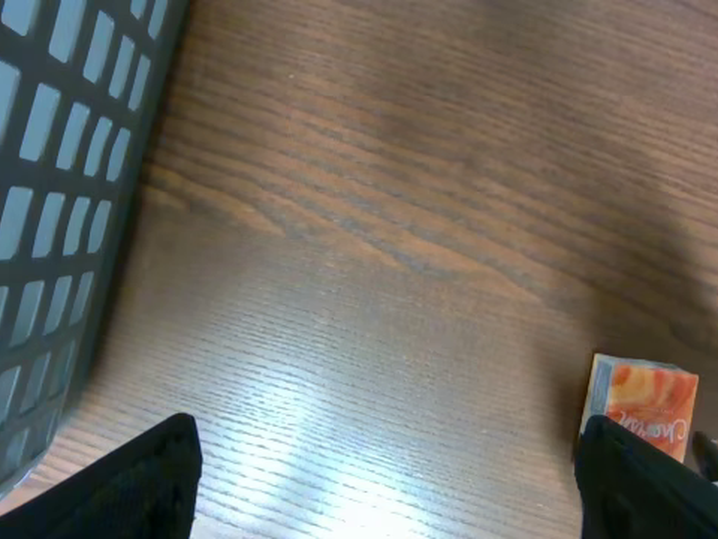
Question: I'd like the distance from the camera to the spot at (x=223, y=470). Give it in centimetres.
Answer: 29.9 cm

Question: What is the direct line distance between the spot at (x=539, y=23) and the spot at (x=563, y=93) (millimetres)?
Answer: 44 mm

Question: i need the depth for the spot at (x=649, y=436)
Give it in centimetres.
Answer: 26.1 cm

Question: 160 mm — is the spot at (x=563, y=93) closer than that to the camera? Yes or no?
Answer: no

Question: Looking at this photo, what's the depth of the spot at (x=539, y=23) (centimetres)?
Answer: 28.4 cm

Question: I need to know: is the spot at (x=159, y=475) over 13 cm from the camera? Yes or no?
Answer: no

